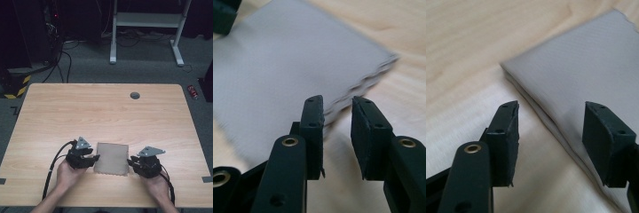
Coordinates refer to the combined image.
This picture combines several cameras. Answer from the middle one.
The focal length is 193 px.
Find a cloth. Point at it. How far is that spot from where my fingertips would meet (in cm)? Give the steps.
Where the fingertips would meet: at (336, 121), depth ≈ 11.2 cm
Cloth: at (280, 75), depth ≈ 14.8 cm
Ahead = object depth − fingertip depth = 14.8 − 11.2 = 3.6 cm
Right of the fingertips ≈ -4.0 cm
Down from the fingertips ≈ -3.2 cm
Straight-line distance = √(ahead² + right² + down²) = √(3.6² + (-4.0)² + (-3.2)²) = 6.3 cm
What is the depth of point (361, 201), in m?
0.104
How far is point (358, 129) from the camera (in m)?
0.087
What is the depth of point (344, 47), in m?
0.160
